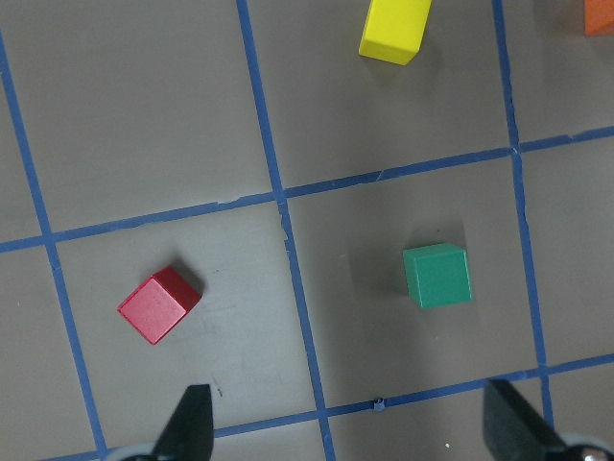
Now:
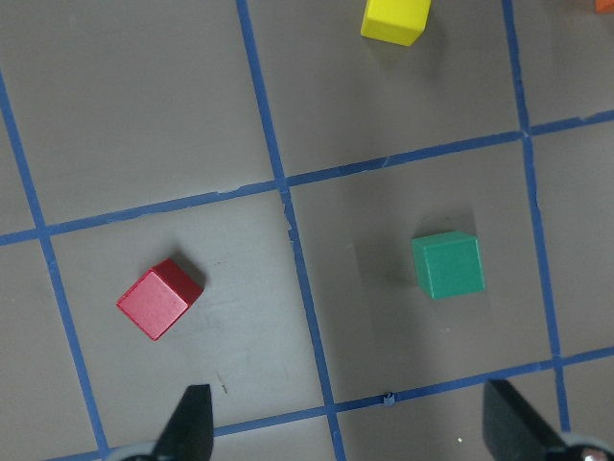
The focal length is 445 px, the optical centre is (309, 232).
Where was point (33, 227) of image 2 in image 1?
[39, 234]
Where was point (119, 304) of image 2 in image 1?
[120, 310]
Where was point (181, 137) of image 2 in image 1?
[183, 149]
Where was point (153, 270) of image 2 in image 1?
[153, 277]
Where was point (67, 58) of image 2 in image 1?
[74, 71]
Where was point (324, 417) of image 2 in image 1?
[316, 421]
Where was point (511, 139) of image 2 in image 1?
[502, 155]
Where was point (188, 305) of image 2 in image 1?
[186, 311]
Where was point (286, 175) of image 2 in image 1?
[284, 187]
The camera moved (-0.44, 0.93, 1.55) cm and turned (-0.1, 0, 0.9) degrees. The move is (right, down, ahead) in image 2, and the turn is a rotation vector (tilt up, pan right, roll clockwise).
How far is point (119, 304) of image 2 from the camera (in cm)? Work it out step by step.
In image 1: (120, 310)
Lens distortion: small
Corrected for the turn = (120, 310) rotated by (0.1, 0, -0.9) degrees = (121, 312)
Parallax in y = 312 − 304 = 8 px, too small to triangulate
Estimated depth ≈ 39.5 cm
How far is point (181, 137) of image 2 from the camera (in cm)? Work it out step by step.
In image 1: (183, 149)
Lens distortion: small
Corrected for the turn = (183, 149) rotated by (0.1, 0, -0.9) degrees = (182, 150)
Parallax in y = 150 − 137 = 13 px
Pixels from centre = 150 − 232 = -82 px
Depth = (focal length × move down − pixels from centre × move ahead) ÷ parallax = (445 × 0.93 − (-82) × 1.55) ÷ 13 = (413.85 − (-127.1)) ÷ 13 = 540.95 ÷ 13 = 41.6 cm
